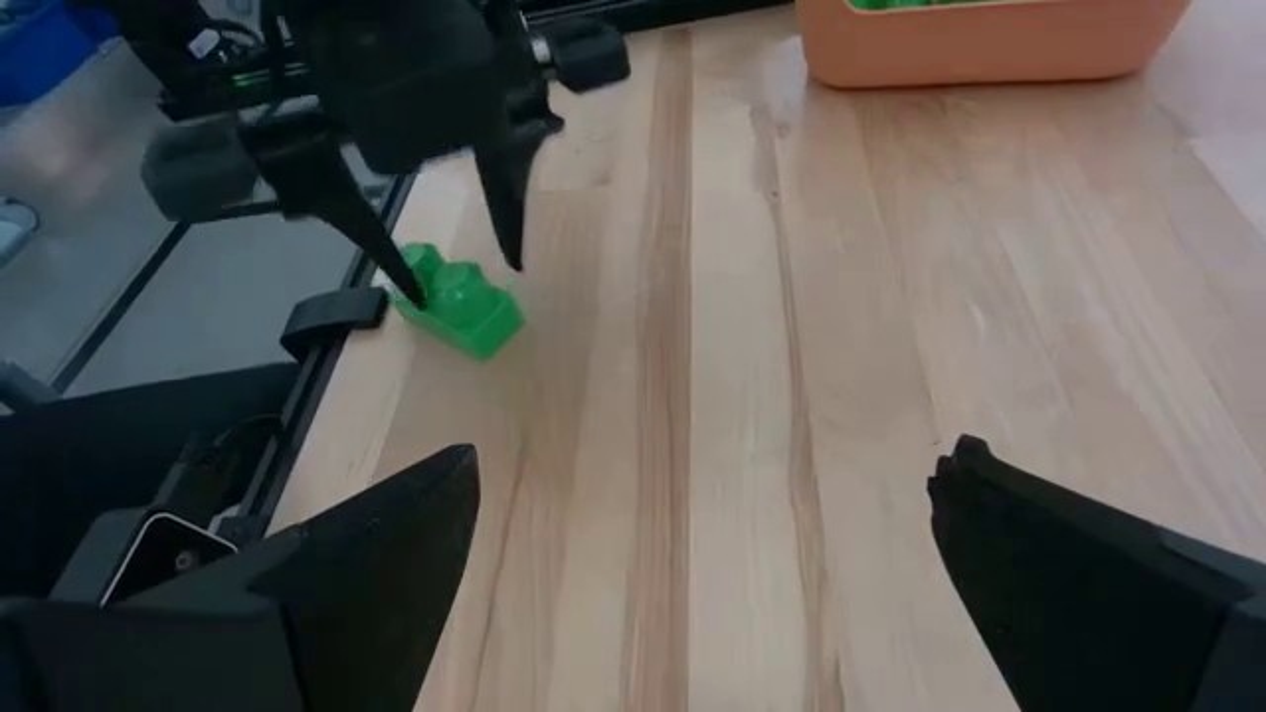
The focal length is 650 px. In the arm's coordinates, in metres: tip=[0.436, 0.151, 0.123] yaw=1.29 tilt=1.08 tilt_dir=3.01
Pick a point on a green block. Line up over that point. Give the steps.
Green block: at (471, 315)
Where the gripper would land: (776, 666)
Offset right in the image: about -0.111 m
Offset up in the image: about 0.145 m
Image right, in the arm's axes = (cos(yaw), sin(yaw)) = (cos(1.29), sin(1.29)) = (0.277, 0.961)
Image up, in the arm's axes = (-sin(yaw), cos(yaw)) = (-0.961, 0.277)
Move = offset right * image right + offset up * image up = -0.111 * (0.277, 0.961) + 0.145 * (-0.961, 0.277) = (-0.170, -0.067) m
Target = tip + move = (0.436, 0.151) + (-0.170, -0.067) = (0.266, 0.084) m
Length of the move = sqrt((-0.170)^2 + (-0.067)^2) = 0.183 m
Lined up before moving (within 0.02 m)? 0.183 >= 0.02, so no
